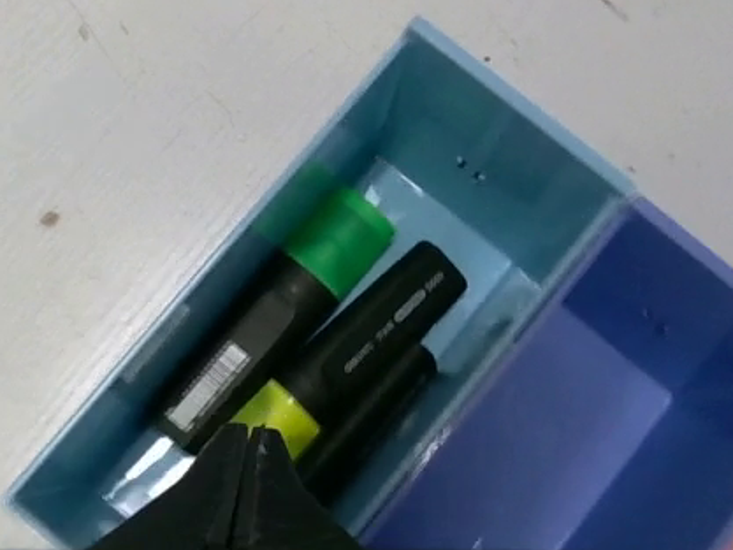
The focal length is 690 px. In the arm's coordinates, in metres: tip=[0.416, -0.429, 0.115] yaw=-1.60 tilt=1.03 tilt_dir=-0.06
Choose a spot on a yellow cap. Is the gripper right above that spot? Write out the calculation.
Yellow cap: at (275, 410)
Spot straight below the gripper: (249, 452)
Gap right in the picture ≈ 0.008 m
Gap up in the picture ≈ 0.013 m
Picture right, in the arm's axes = (cos(yaw), sin(yaw)) = (cos(-1.60), sin(-1.60)) = (-0.029, -1.000)
Picture up, in the arm's axes = (-sin(yaw), cos(yaw)) = (1.000, -0.029)
Move = gap right × picture right + gap up × picture up = 0.008 × (-0.029, -1.000) + 0.013 × (1.000, -0.029) = (0.013, -0.008) m
Target = tip + move = (0.416, -0.429) + (0.013, -0.008) = (0.429, -0.437) m
Distance to move = √(0.013² + (-0.008)²) = 0.015 m
Lined up (within 0.02 m)? 0.015 < 0.02, so yes
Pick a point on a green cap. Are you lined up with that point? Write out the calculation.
Green cap: at (336, 245)
Spot straight below the gripper: (249, 452)
Gap right in the picture ≈ 0.029 m
Gap up in the picture ≈ 0.069 m
Picture right, in the arm's axes = (cos(yaw), sin(yaw)) = (cos(-1.60), sin(-1.60)) = (-0.029, -1.000)
Picture up, in the arm's axes = (-sin(yaw), cos(yaw)) = (1.000, -0.029)
Move = gap right × picture right + gap up × picture up = 0.029 × (-0.029, -1.000) + 0.069 × (1.000, -0.029) = (0.068, -0.031) m
Target = tip + move = (0.416, -0.429) + (0.068, -0.031) = (0.484, -0.460) m
Distance to move = √(0.068² + (-0.031)²) = 0.075 m
Lined up (within 0.02 m)? 0.075 ≥ 0.02, so no
